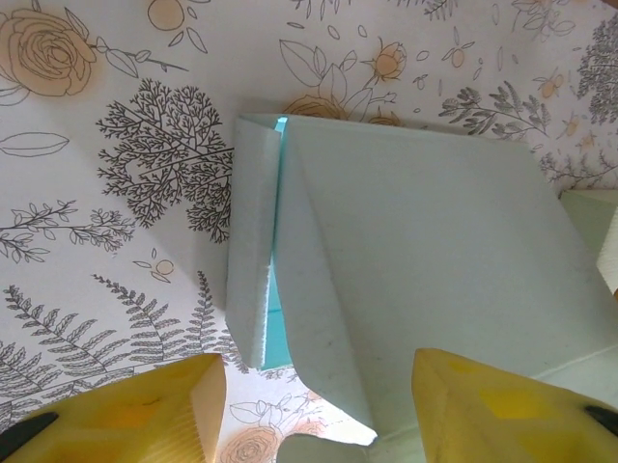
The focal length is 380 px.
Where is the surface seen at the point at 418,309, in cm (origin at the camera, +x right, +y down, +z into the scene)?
(3.6, 2.6, 12.6)

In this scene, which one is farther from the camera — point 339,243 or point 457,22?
point 457,22

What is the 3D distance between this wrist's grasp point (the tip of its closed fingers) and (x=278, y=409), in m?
0.161

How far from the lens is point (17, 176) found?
0.133m

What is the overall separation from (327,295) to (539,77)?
0.225 metres

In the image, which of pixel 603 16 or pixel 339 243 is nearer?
pixel 339 243

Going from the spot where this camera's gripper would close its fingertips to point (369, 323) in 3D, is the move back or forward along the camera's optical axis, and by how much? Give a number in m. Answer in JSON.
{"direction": "forward", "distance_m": 0.022}

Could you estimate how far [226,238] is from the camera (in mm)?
179

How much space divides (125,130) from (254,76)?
57mm

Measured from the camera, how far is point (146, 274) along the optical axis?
16.7 centimetres

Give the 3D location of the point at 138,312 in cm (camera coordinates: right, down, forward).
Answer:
(-7.9, 3.6, 17.1)

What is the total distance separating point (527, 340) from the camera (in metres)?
0.141

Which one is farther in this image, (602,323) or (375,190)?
(602,323)

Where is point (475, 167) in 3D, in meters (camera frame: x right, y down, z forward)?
(0.077, -0.031, 0.177)

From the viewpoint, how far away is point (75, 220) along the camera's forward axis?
0.146 metres

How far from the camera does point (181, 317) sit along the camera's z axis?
0.596ft

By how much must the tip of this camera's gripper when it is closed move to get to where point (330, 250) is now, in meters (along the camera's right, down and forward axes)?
(0.004, -0.028, 0.028)

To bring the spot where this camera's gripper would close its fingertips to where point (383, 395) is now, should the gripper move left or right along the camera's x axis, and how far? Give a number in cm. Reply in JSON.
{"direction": "right", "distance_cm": 1.8}

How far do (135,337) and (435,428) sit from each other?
0.145 m

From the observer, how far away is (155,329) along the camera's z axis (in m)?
0.177

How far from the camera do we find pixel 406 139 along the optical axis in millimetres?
162

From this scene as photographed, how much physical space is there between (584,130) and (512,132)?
87mm

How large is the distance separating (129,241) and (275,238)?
0.064 m

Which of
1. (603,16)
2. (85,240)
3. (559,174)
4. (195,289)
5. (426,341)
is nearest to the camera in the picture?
(426,341)

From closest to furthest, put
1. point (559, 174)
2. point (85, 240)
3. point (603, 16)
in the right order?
point (85, 240)
point (603, 16)
point (559, 174)

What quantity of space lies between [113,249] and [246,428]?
5.49 inches

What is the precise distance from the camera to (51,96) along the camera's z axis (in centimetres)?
13.0
